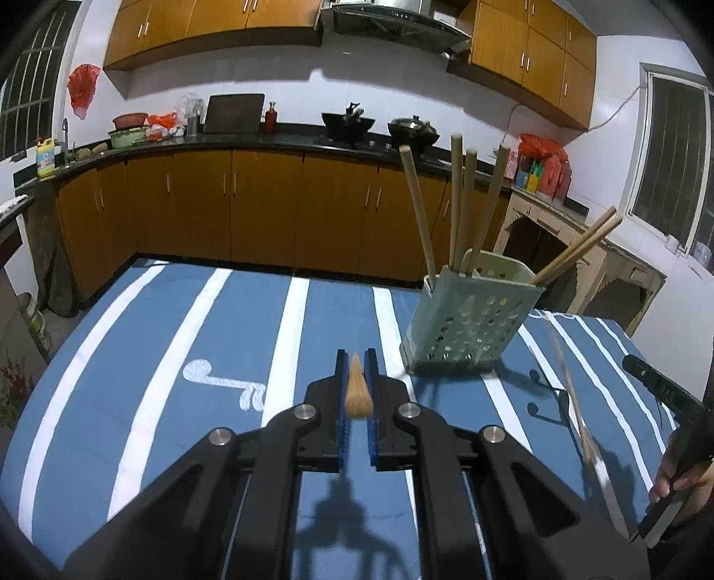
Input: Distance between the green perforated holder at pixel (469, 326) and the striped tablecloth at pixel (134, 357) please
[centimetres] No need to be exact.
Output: 38
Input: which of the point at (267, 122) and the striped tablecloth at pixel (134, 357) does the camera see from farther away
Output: point at (267, 122)
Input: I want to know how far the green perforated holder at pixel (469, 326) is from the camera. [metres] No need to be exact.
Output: 0.27
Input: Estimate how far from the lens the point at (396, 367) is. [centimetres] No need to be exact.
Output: 32
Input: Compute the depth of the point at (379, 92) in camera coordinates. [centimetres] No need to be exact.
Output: 148
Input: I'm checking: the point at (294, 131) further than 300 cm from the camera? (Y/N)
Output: N.
